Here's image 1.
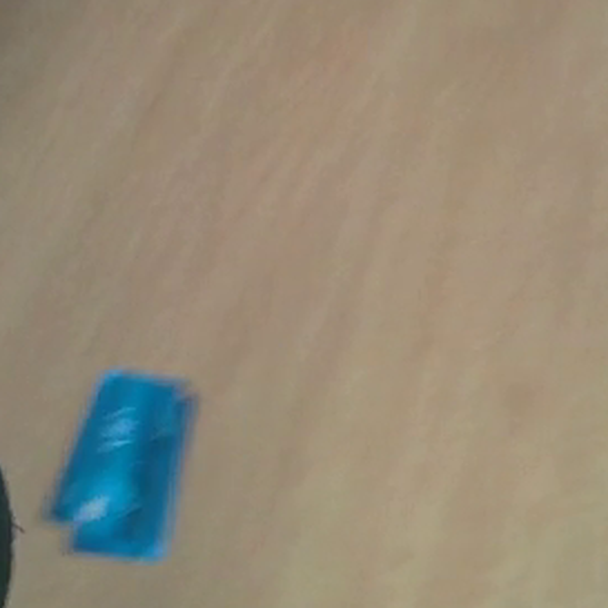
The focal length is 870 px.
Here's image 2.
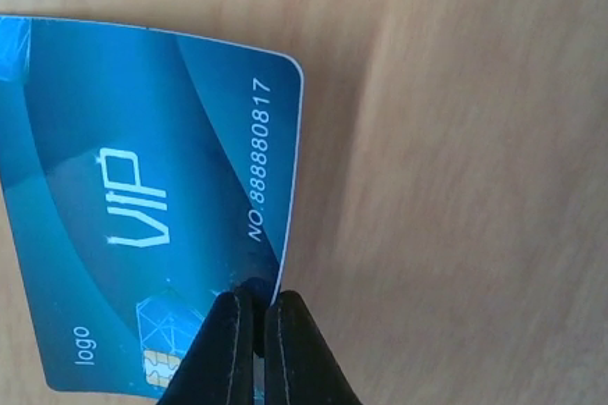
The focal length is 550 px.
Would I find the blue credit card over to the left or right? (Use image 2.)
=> left
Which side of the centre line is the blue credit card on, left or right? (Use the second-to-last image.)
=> left
